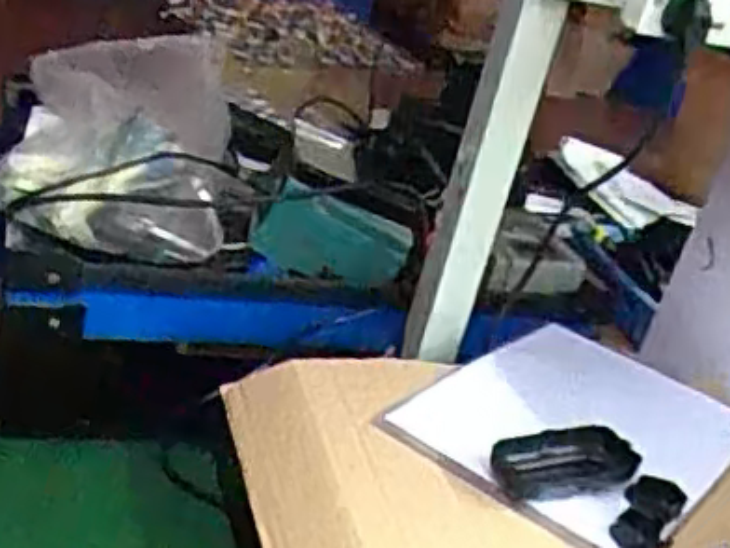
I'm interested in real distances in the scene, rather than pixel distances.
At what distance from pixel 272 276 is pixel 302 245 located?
0.214 feet

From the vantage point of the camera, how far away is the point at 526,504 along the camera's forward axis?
732 mm

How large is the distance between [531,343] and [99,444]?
1.260 ft

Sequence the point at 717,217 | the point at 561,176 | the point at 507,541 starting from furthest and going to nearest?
the point at 561,176 > the point at 717,217 > the point at 507,541

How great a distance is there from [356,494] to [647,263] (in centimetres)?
59.1

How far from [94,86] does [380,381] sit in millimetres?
396

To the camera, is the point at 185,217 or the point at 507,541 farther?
the point at 185,217

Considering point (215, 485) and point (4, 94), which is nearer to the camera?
point (215, 485)

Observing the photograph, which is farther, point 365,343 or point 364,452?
point 365,343

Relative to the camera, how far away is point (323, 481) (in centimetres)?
73.8

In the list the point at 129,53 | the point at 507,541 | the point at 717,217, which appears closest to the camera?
the point at 507,541

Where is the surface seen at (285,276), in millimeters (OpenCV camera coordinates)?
(-74, 3, 965)

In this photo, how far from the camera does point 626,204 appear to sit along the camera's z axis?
4.803 ft

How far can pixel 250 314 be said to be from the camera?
0.966 meters

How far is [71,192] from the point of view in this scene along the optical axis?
0.906 metres

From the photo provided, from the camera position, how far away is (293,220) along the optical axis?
1.002 meters

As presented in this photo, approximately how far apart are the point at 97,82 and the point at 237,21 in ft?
0.974

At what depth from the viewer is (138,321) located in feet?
3.025

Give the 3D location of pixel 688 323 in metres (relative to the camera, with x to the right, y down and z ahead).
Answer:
(0.315, 0.048, 1.030)

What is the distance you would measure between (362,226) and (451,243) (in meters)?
0.085

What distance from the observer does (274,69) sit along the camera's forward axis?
120.2 centimetres

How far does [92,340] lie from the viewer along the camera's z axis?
92.0cm

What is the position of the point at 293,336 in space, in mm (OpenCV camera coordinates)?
(-68, 59, 979)
